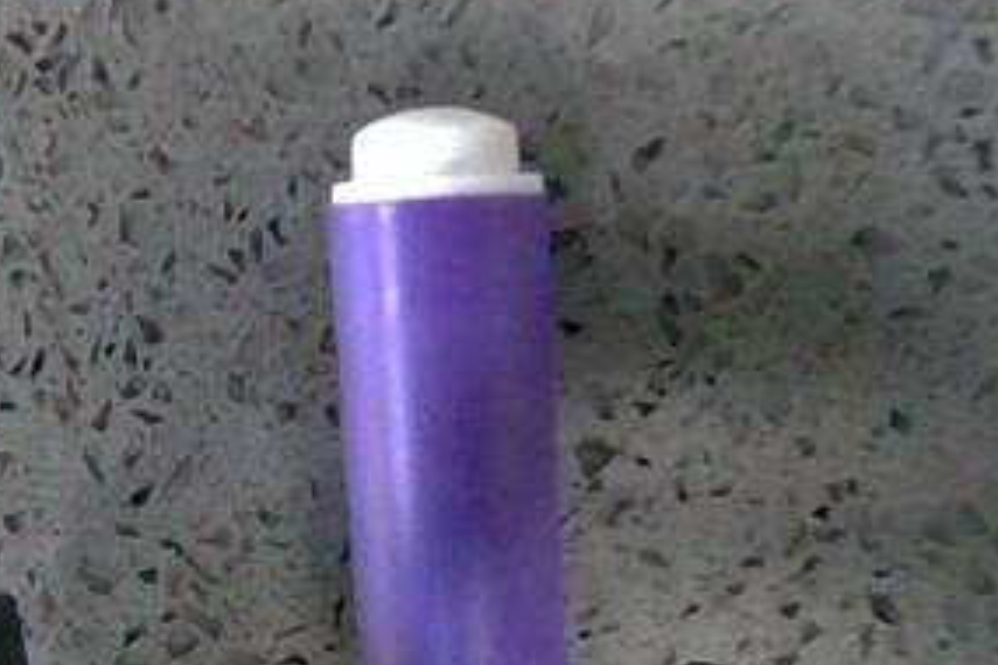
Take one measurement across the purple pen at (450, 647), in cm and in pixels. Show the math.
True size ≈ 1.5 cm
Opposite edges: (363, 651), (566, 642)
Apparent size = sqrt((566 - 363)^2 + (651 - 642)^2) = 203 px
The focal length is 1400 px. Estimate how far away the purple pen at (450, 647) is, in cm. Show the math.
Distance from the camera = focal length * true size / apparent size = 1400 * 1.5 / 203 = 10.3 cm
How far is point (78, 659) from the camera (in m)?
0.111
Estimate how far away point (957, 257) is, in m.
0.108
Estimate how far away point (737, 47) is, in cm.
10.7
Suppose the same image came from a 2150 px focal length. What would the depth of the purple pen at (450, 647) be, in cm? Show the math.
Distance from the camera = focal length * true size / apparent size = 2150 * 1.5 / 203 = 15.9 cm
